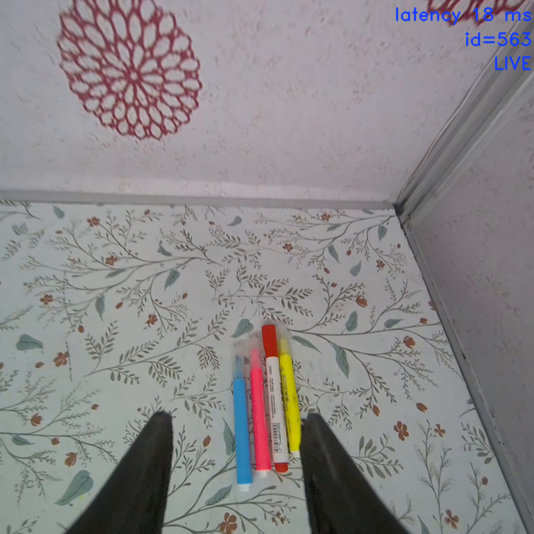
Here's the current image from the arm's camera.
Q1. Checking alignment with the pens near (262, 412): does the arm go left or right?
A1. Right

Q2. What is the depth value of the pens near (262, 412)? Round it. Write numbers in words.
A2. Thirty-two centimetres

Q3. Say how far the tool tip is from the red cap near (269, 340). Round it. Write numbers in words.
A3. Twenty-eight centimetres

